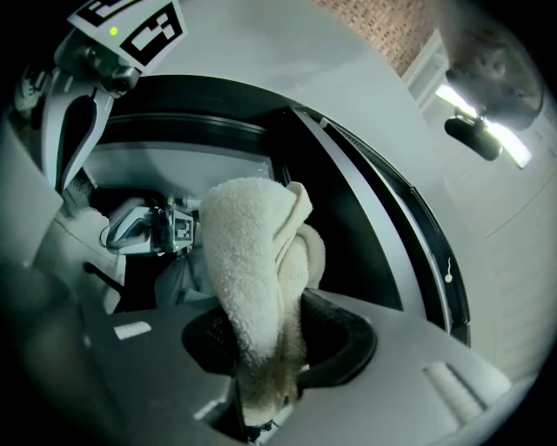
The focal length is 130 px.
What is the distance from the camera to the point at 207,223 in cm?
7.7

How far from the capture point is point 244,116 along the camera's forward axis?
296 millimetres

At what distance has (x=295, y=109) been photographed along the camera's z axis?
0.293m

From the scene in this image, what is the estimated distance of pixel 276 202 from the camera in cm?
9.0

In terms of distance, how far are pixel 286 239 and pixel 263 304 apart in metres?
0.047

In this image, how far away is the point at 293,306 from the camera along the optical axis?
85 millimetres

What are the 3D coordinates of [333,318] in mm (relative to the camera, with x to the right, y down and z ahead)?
(31, 56, 64)

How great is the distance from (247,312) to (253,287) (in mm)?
15

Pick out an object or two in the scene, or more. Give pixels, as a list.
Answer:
- cloth (261, 279)

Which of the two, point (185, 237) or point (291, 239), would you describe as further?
point (185, 237)

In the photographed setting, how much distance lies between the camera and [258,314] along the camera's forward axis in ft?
0.219

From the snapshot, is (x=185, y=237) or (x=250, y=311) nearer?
(x=250, y=311)

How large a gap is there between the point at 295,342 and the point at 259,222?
92 mm

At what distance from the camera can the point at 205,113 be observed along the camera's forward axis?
0.861 ft

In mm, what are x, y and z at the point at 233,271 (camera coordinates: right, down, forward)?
(-26, 27, 68)

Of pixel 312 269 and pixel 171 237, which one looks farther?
pixel 171 237

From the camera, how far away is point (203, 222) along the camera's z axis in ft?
0.257

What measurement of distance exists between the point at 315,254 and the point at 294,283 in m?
0.028
